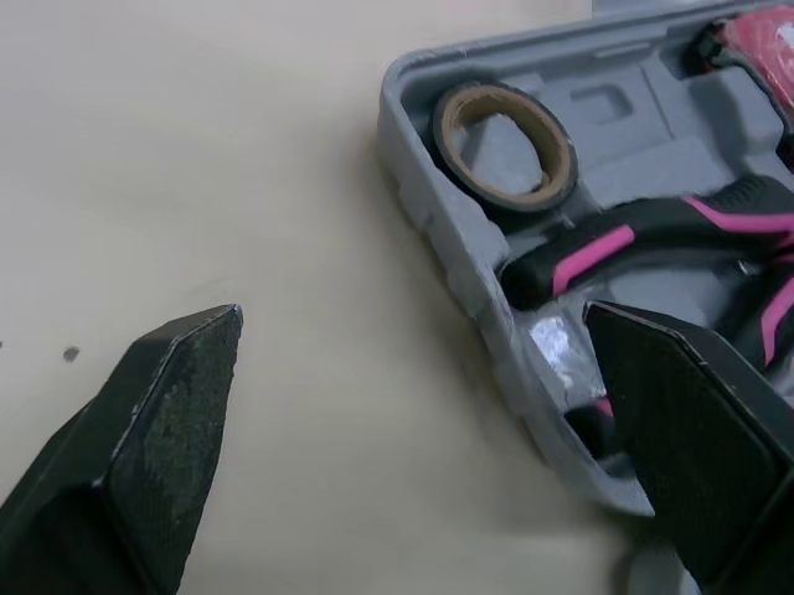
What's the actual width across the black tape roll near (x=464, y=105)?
It measures about 1.7 in.

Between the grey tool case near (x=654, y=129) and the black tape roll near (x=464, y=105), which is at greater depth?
The grey tool case lies farther out.

